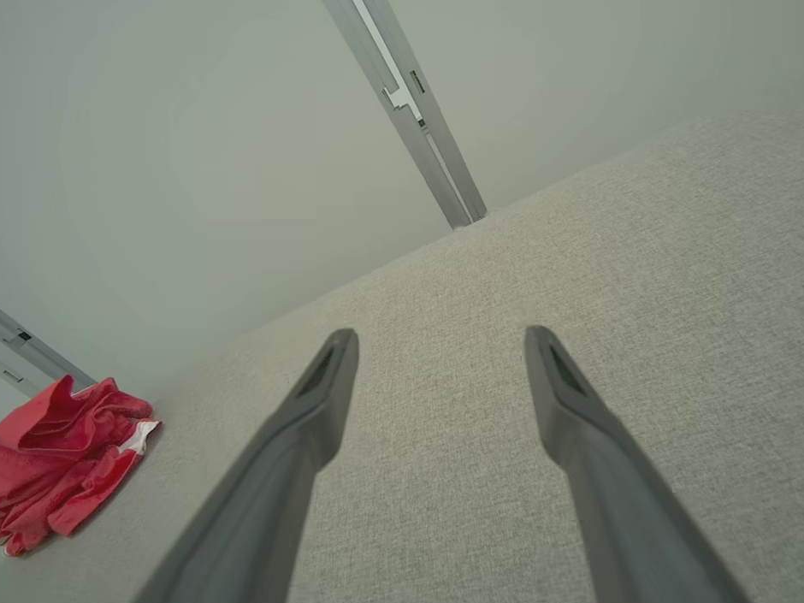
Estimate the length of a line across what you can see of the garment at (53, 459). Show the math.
Actual span ≈ 12.9 cm
Endpoints: (19, 406), (91, 516)
Apparent span = √((91 - 19)² + (516 - 406)²) = 131 px
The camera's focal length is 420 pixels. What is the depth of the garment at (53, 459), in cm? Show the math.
Distance from the camera = focal length · actual span / apparent span = 420 · 12.9 / 131 = 41.4 cm
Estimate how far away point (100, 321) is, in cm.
91.7
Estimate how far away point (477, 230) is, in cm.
45.6
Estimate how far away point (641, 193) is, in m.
0.345
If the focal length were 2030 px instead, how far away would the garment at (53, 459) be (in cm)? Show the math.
Distance from the camera = focal length · actual span / apparent span = 2030 · 12.9 / 131 = 199.9 cm
